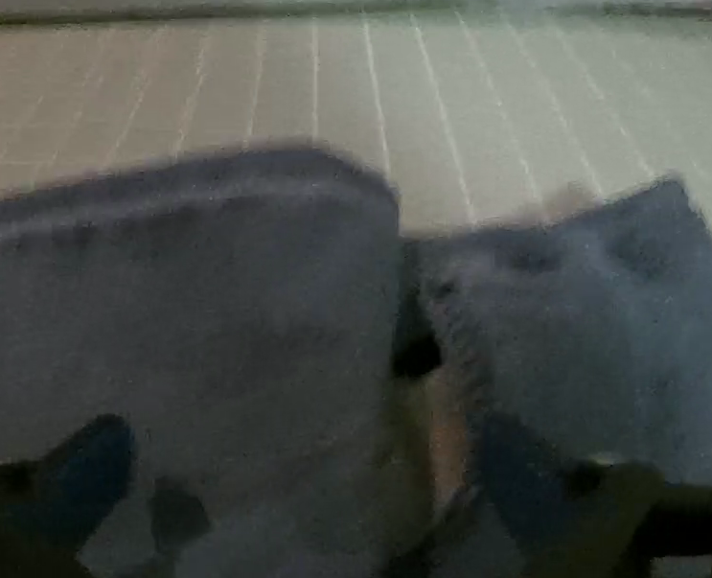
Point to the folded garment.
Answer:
[164, 312]

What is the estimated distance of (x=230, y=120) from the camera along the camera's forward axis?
16.43 inches

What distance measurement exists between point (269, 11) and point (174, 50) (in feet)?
0.294

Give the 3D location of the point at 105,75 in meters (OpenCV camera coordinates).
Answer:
(-0.171, -0.146, 0.455)

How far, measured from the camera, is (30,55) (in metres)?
0.478

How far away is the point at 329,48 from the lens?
499mm

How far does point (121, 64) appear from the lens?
0.469 metres

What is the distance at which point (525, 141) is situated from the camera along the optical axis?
0.423 m

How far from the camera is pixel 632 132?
1.448 feet

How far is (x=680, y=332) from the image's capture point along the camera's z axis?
23.2cm

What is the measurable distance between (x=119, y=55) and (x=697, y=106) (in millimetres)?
425

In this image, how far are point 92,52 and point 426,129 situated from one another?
0.838 ft

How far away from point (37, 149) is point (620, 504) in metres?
0.392

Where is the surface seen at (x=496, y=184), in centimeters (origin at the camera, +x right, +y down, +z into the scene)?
(7.8, -5.7, 38.8)

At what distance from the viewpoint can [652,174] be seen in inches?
16.01
